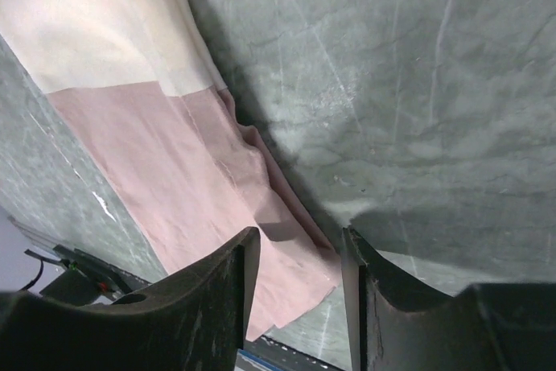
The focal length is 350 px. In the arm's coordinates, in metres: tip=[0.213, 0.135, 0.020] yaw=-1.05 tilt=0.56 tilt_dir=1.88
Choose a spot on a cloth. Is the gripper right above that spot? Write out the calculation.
Cloth: pixel (115, 58)
Where the gripper would land: (309, 224)
Error right in the image ≈ -0.098 m
Error up in the image ≈ 0.055 m
Image right, in the arm's axes = (cos(yaw), sin(yaw)) = (cos(-1.05), sin(-1.05)) = (0.498, -0.867)
Image up, in the arm's axes = (-sin(yaw), cos(yaw)) = (0.867, 0.498)
Move = error right * image right + error up * image up = -0.098 * (0.498, -0.867) + 0.055 * (0.867, 0.498) = (-0.001, 0.112) m
Target = tip + move = (0.213, 0.135) + (-0.001, 0.112) = (0.212, 0.247) m
Distance to move = sqrt((-0.001)^2 + 0.112^2) = 0.112 m
Lined up (within 0.02 m)? 0.112 >= 0.02, so no
